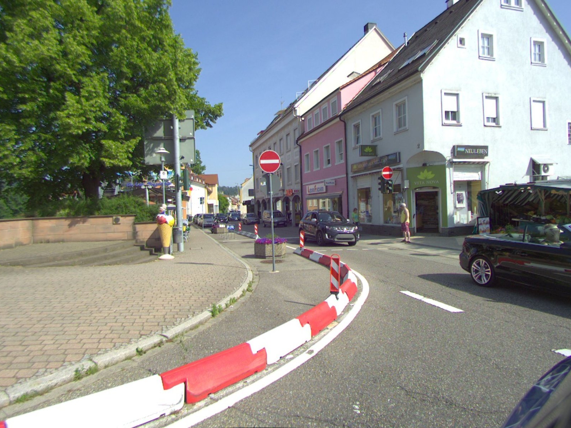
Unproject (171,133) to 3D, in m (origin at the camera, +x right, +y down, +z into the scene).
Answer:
(-4.98, -3.37, 15.07)

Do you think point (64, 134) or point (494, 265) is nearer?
point (494, 265)

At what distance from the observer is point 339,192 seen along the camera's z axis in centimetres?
2522

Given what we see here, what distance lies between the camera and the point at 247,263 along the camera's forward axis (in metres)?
11.5

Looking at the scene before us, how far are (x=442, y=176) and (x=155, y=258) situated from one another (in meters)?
13.6

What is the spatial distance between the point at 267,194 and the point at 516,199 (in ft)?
94.4

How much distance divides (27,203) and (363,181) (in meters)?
18.4

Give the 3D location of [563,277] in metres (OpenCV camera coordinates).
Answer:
(4.54, 1.00, 6.16)

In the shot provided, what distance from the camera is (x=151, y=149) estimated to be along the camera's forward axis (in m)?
15.0

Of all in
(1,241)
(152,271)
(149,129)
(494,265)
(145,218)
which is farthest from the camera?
(149,129)

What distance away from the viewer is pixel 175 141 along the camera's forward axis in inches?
583

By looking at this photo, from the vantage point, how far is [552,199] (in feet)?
61.7

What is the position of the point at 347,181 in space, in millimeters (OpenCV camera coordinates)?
(4137, -2138, 24130)

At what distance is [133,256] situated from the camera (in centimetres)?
1140

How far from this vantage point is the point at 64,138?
12125mm

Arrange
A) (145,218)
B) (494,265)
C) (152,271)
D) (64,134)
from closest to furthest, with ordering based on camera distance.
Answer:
(494,265), (152,271), (64,134), (145,218)

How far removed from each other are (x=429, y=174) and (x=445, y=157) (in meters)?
1.02

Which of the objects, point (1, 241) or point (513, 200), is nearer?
point (1, 241)

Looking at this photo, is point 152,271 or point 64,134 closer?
point 152,271

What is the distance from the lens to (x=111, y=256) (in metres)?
10.9

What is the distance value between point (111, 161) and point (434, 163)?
1443 centimetres

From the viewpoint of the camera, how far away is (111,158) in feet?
44.4

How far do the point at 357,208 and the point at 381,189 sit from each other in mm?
4335
